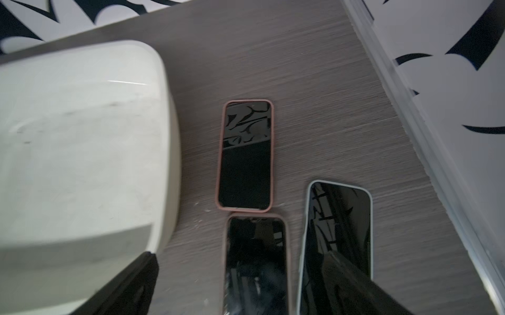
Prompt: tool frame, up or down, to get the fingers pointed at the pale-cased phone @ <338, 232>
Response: Down

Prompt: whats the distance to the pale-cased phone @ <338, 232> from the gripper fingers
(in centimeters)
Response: About 16.2cm

